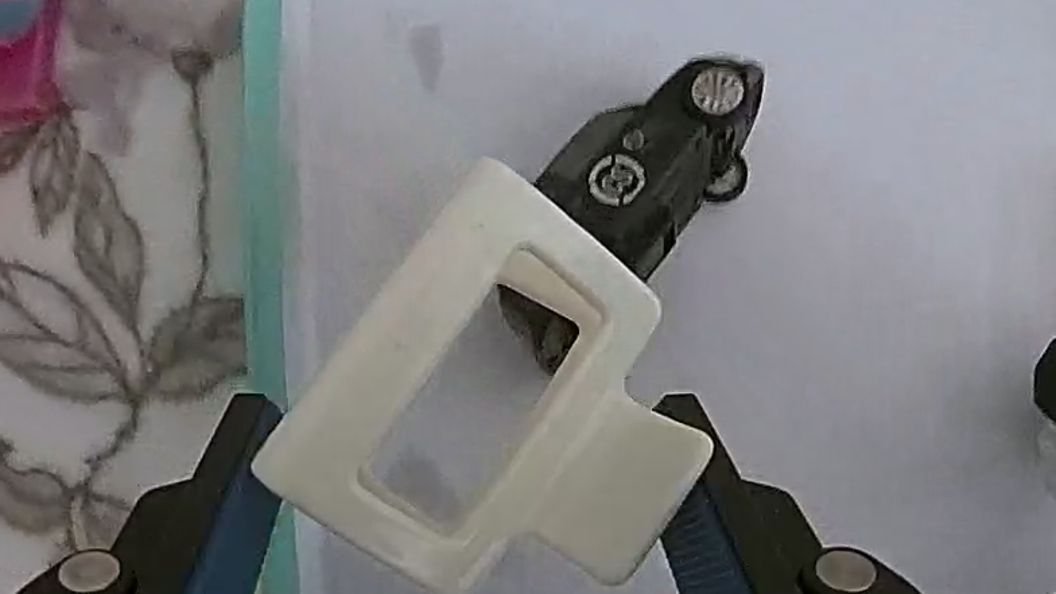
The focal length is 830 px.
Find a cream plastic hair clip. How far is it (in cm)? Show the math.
Location: (598, 470)
Edges: (399, 572), (628, 270)
Size in pixels = √((628 - 399)² + (572 - 270)²) = 379 px
Real size ≈ 4.9 cm
Distance from the camera = focal length · real size / size in pixels = 830 · 4.9 / 379 = 10.7 cm
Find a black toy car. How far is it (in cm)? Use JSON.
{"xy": [636, 173], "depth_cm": 15.0}
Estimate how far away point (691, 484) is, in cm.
9.7
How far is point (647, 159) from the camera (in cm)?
15.1
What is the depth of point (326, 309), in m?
0.173
